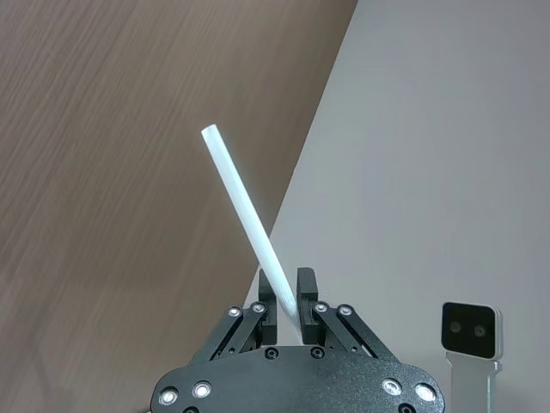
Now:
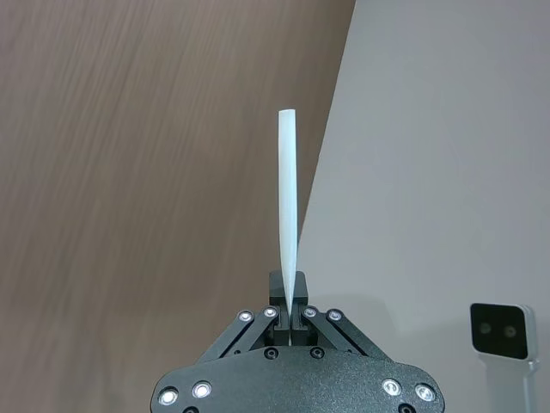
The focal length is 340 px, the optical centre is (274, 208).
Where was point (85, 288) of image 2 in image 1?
[60, 263]
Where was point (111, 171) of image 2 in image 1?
[100, 143]
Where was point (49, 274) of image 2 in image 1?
[23, 243]
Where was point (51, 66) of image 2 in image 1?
[49, 22]
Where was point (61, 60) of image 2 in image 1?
[60, 18]
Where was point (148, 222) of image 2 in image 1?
[132, 201]
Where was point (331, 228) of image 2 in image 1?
[313, 229]
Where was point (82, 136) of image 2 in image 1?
[74, 101]
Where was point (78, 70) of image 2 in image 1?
[77, 32]
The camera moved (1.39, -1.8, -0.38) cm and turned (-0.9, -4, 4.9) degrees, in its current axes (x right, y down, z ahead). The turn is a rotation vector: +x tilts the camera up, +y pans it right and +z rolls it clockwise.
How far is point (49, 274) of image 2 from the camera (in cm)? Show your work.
Match in image 1: (23, 243)
Lens distortion: small
With the camera's turn undone = (23, 243) rotated by (0.9, 4, -4.9) degrees = (62, 255)
Disparity in y = 255 - 274 = -19 px
Pixels from centre = 255 - 208 = 47 px
Depth = (focal length * move down - pixels from centre * move ahead) / disparity = (340 * (-1.8) - 47 * (-0.38)) / (-19) = (-612 - (-17.86)) / (-19) = -594.14 / (-19) = 31.3 cm
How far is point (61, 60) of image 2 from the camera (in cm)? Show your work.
Match in image 1: (60, 18)
Lens distortion: small
With the camera's turn undone = (60, 18) rotated by (0.9, 4, -4.9) degrees = (75, 36)
Disparity in y = 36 - 60 = -24 px
Pixels from centre = 36 - 208 = -172 px
Depth = (focal length * move down - pixels from centre * move ahead) / disparity = (340 * (-1.8) - (-172) * (-0.38)) / (-24) = (-612 - 65.36) / (-24) = -677.36 / (-24) = 28.2 cm
